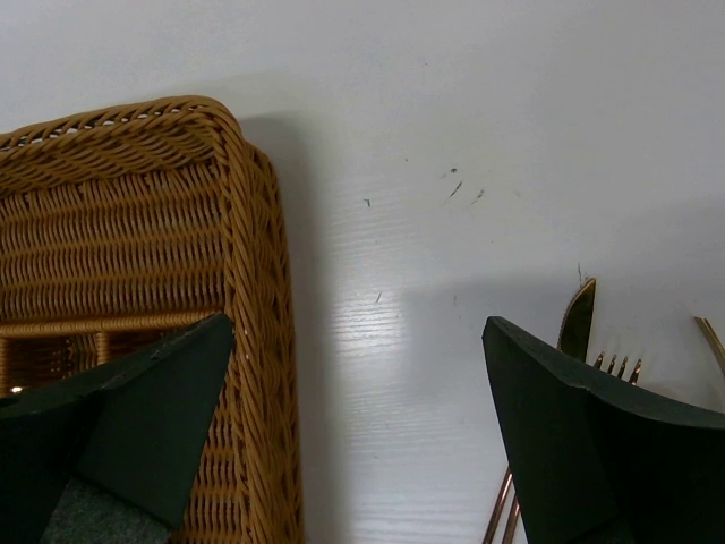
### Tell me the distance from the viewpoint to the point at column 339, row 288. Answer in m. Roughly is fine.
0.28 metres

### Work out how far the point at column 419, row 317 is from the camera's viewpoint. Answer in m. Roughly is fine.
0.27 metres

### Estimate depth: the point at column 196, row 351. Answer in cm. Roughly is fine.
12 centimetres

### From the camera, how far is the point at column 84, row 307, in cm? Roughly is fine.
33 centimetres

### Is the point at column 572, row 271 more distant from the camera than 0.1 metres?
yes

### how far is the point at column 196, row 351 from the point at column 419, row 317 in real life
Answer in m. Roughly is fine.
0.17 metres

